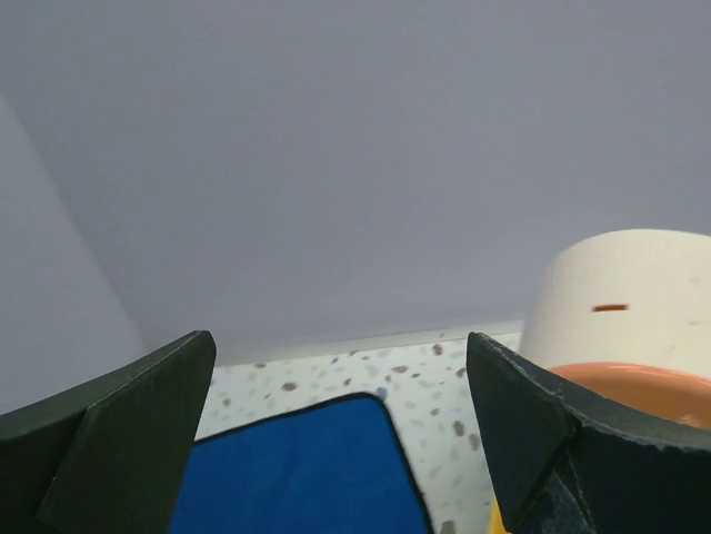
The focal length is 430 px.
the spot at pixel (x=641, y=264) depth estimate (cm): 34
the spot at pixel (x=546, y=329) depth estimate (cm): 35
the spot at pixel (x=380, y=275) depth estimate (cm): 59
the spot at pixel (x=406, y=503) depth estimate (cm): 45
the spot at pixel (x=291, y=385) depth estimate (cm): 58
the spot at pixel (x=683, y=270) depth estimate (cm): 32
distance between the spot at pixel (x=406, y=503) and the spot at pixel (x=291, y=385) (cm): 21
the spot at pixel (x=627, y=285) depth value (cm): 33
